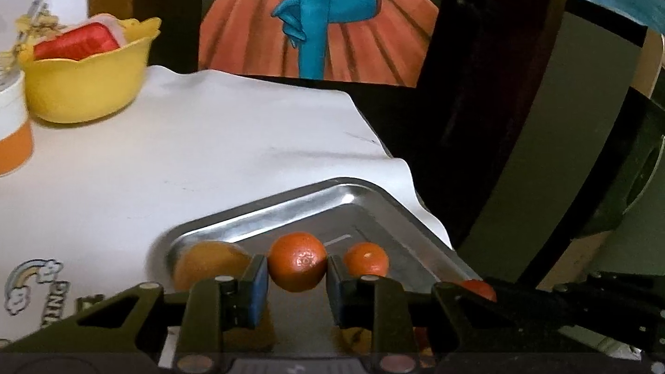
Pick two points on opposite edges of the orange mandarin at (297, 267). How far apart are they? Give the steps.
True size ~ 2.8 cm
Edge pixels: (297, 231), (297, 292)
Apparent size = 292 - 231 = 61 px
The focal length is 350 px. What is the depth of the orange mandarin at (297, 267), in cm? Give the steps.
Distance = focal length * true size / apparent size = 350 * 2.8 / 61 = 16.1 cm
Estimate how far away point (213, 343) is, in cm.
6.9
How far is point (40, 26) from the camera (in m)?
0.267
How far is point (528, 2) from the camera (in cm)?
61.5
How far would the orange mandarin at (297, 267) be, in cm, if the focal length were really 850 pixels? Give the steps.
Distance = focal length * true size / apparent size = 850 * 2.8 / 61 = 39.0 cm
